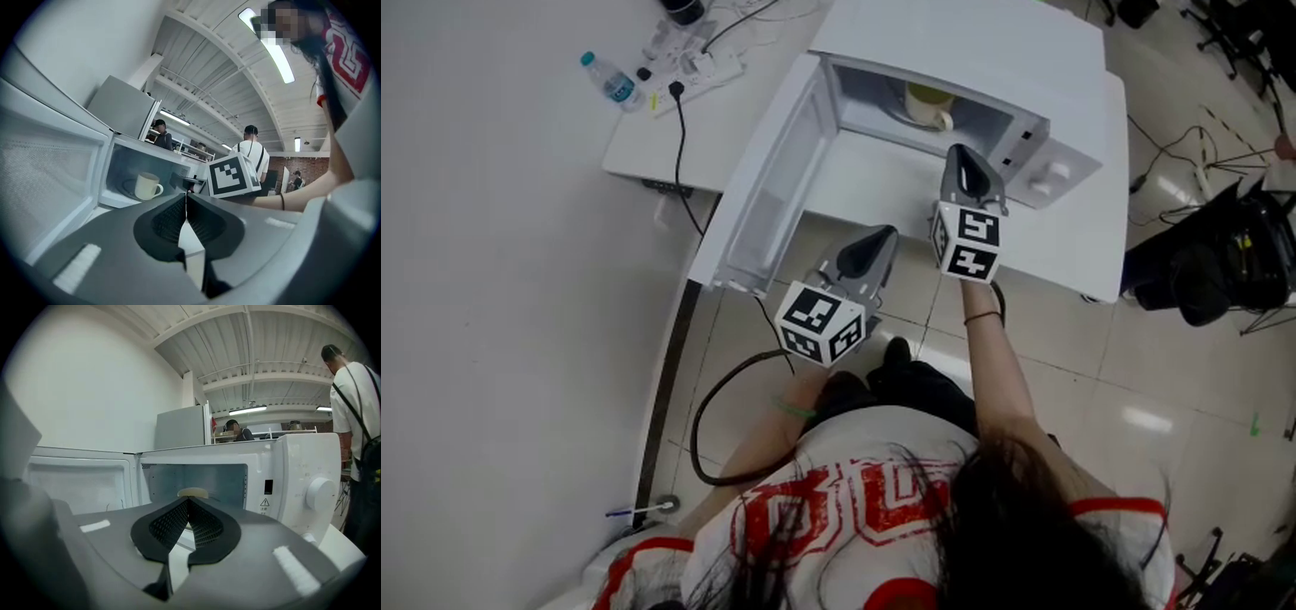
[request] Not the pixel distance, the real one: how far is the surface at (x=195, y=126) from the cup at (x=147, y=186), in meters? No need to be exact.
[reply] 3.6
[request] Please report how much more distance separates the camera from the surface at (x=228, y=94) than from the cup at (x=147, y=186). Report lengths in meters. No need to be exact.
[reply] 1.5
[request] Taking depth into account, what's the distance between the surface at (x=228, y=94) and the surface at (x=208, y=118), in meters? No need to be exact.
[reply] 1.2
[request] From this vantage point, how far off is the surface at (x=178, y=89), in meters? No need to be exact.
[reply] 2.0
